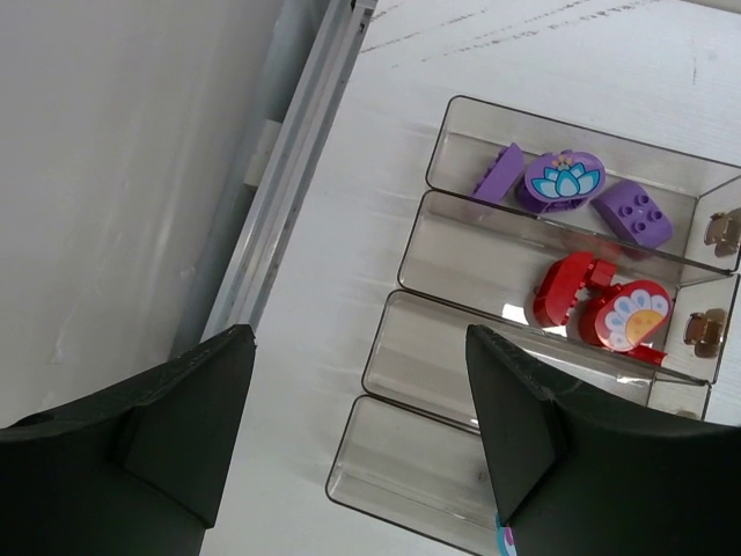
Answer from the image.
Sliding the purple lego at [626, 207] straight sideways out of the frame, which way is the longer trip, left or right? -> left
Starting at the purple brick at [505, 170] in the picture, which horizontal direction leads toward the purple lego at [626, 207], left or right? -> right
